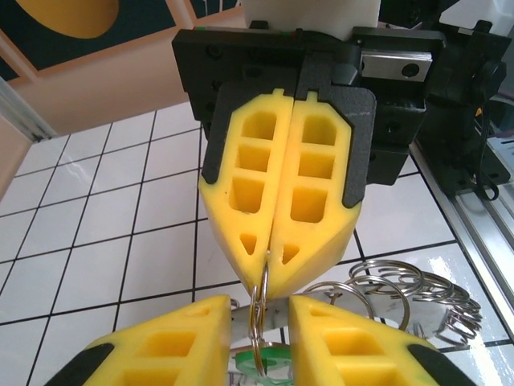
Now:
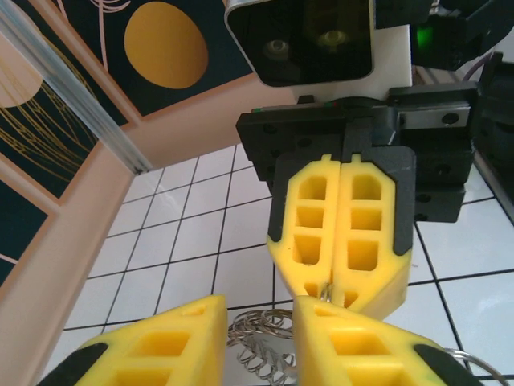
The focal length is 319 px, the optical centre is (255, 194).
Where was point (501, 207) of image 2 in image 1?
[425, 182]
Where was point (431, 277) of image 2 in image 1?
[358, 254]
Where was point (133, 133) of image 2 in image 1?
[27, 91]
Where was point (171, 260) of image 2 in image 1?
[75, 244]
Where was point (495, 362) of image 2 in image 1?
hidden
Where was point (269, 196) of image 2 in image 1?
[192, 168]
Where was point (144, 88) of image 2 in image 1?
[36, 33]
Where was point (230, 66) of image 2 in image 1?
[147, 16]
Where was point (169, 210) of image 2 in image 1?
[75, 184]
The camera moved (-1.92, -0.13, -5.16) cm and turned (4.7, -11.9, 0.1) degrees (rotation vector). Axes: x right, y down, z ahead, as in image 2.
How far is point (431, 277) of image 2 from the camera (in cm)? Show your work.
Match in image 1: (358, 254)
Lens distortion: small
Without the rotation = (358, 254) rotated by (-4.7, 11.9, -0.1) degrees = (441, 289)
Shift in y = 289 - 277 = 12 px
Pixels from centre = 289 - 194 = 95 px
Depth = (focal length * move down - pixels from centre * move ahead) / shift = (319 * (-0.13) - 95 * (-5.16)) / 12 = (-41.47 - (-490.2)) / 12 = 448.73 / 12 = 37.4 cm
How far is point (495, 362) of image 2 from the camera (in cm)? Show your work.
Match in image 1: hidden, so can't triangulate
Estimated depth: about 29.4 cm
